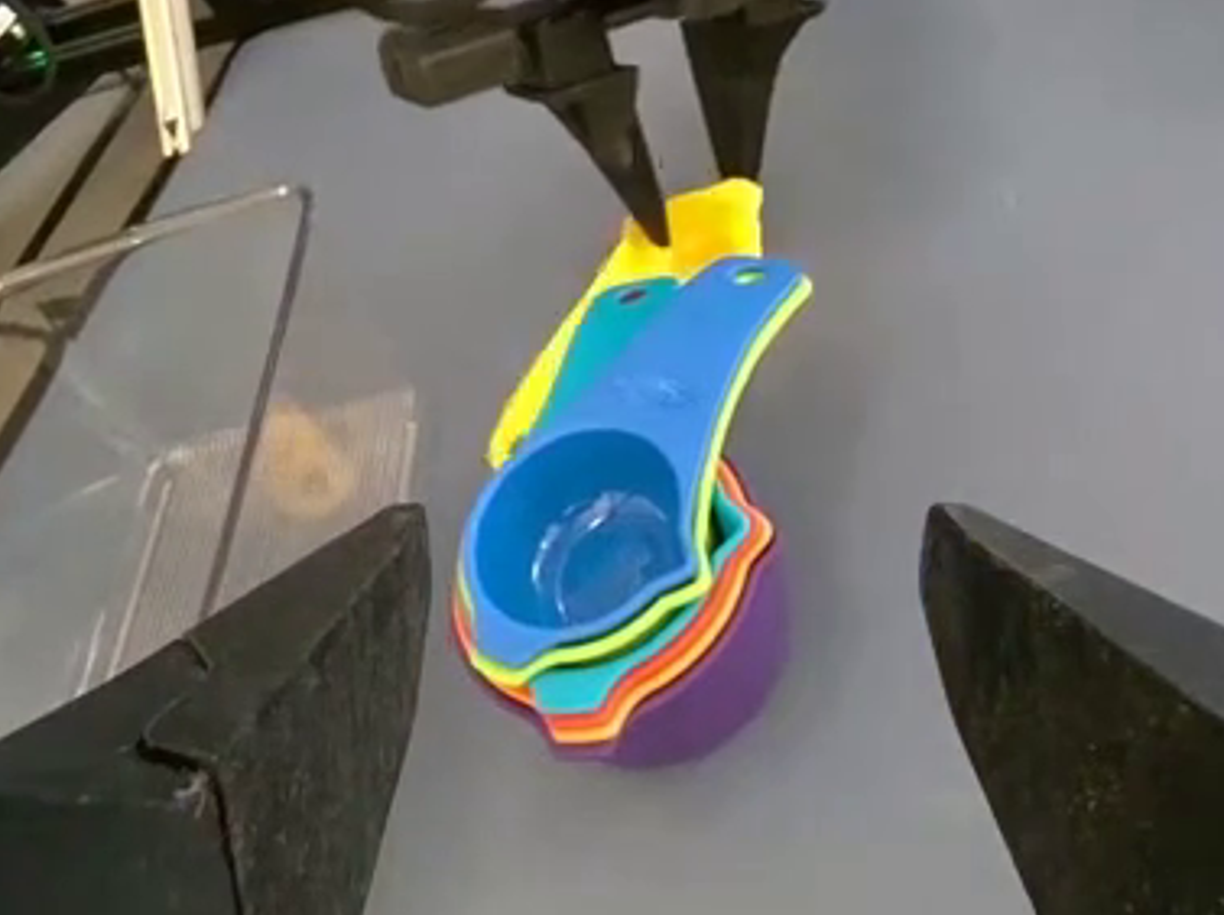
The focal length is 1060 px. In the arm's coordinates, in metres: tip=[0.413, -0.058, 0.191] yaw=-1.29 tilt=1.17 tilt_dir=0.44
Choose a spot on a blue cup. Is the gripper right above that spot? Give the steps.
Blue cup: at (582, 527)
Going straight down, the gripper lands: below the picture
Gap right in the picture ≈ -0.061 m
Gap up in the picture ≈ 0.106 m
Picture right, in the arm's axes = (cos(yaw), sin(yaw)) = (cos(-1.29), sin(-1.29)) = (0.277, -0.961)
Picture up, in the arm's axes = (-sin(yaw), cos(yaw)) = (0.961, 0.277)
Move = gap right × picture right + gap up × picture up = -0.061 × (0.277, -0.961) + 0.106 × (0.961, 0.277) = (0.085, 0.088) m
Target = tip + move = (0.413, -0.058) + (0.085, 0.088) = (0.498, 0.030) m
Length of the move = √(0.085² + 0.088²) = 0.122 m
Lined up (within 0.02 m)? 0.122 ≥ 0.02, so no
